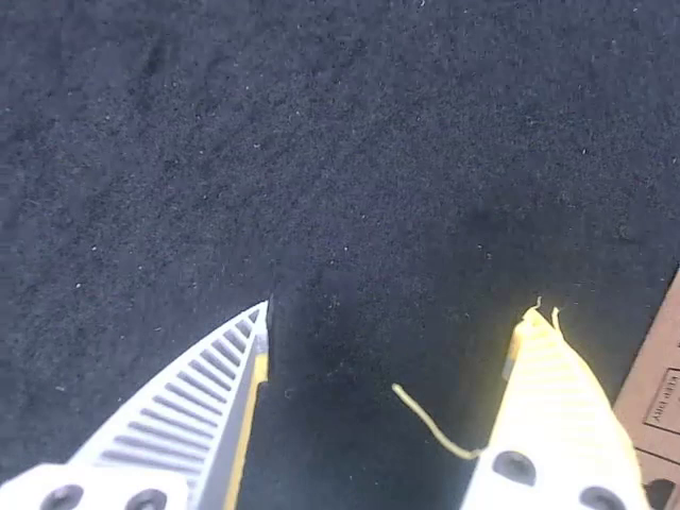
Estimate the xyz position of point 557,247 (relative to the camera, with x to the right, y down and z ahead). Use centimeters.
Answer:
(8.5, -0.1, 18.0)

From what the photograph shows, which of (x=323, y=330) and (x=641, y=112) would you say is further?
(x=641, y=112)

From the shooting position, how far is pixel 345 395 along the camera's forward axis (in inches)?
6.27

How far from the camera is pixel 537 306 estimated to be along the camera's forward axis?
0.176 metres

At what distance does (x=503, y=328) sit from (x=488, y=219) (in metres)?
0.039

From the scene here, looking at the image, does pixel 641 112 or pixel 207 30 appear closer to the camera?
pixel 207 30

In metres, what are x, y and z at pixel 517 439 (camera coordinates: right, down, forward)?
(0.033, 0.033, 0.083)

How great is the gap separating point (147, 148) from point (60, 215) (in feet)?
0.108

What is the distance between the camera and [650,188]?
0.190 meters

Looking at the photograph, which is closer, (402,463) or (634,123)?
(402,463)

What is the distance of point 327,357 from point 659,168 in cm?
15.2

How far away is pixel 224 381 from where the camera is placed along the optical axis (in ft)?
0.329

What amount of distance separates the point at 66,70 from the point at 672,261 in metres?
0.227

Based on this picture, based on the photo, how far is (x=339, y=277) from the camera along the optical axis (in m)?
0.162

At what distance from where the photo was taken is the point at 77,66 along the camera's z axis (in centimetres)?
15.2

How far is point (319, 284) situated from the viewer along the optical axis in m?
0.161

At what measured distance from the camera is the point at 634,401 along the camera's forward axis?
0.560 feet

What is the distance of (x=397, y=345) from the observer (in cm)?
16.4

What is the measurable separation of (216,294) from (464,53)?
0.125 metres

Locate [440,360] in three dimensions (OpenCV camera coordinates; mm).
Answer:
(39, 39, 167)

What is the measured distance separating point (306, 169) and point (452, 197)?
5.3 cm
